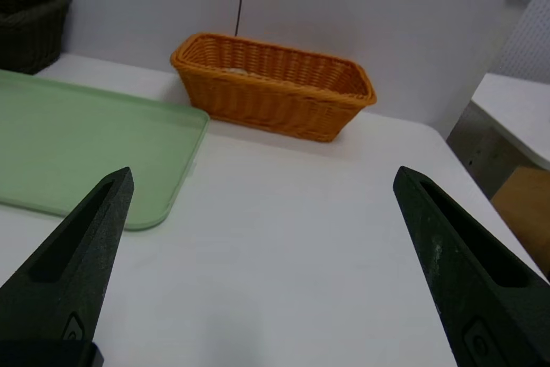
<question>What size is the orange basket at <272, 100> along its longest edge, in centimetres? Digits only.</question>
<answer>26.8</answer>
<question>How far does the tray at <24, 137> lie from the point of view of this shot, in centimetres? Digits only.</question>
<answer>41.8</answer>
